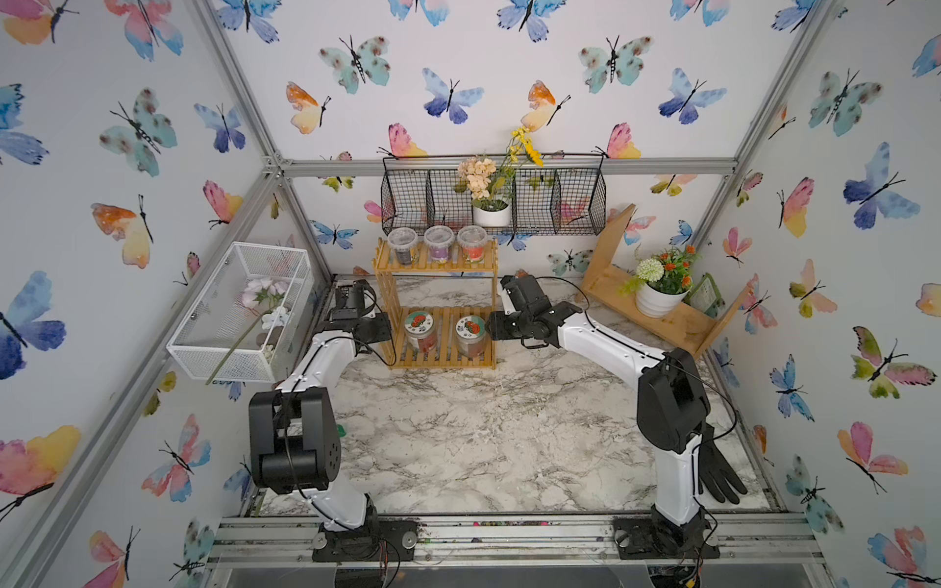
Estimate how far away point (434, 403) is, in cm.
95.4
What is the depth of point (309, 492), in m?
0.502
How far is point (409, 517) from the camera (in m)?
0.780
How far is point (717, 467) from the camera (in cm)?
83.6
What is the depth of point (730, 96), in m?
0.848
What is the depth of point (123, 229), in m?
0.595
